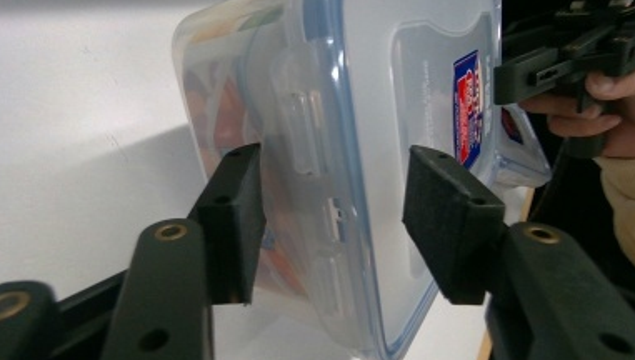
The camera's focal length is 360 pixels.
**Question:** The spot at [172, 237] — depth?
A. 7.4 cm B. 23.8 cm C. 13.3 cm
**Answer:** A.

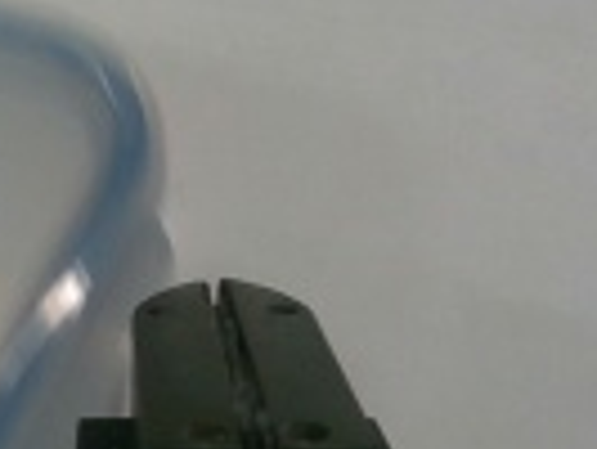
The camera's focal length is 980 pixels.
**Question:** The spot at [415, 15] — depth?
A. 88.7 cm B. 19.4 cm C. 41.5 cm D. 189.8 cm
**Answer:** B.

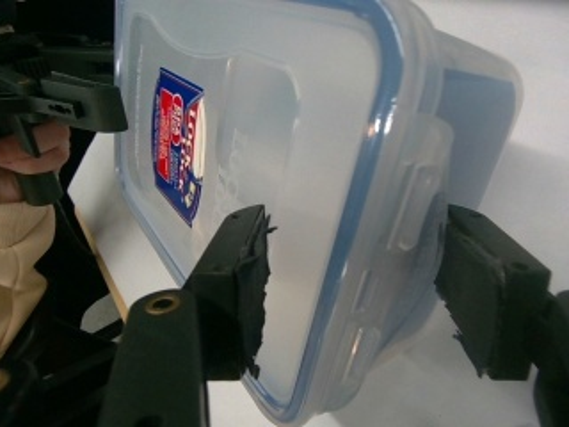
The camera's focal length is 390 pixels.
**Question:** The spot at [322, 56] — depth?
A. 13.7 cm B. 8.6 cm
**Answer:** B.

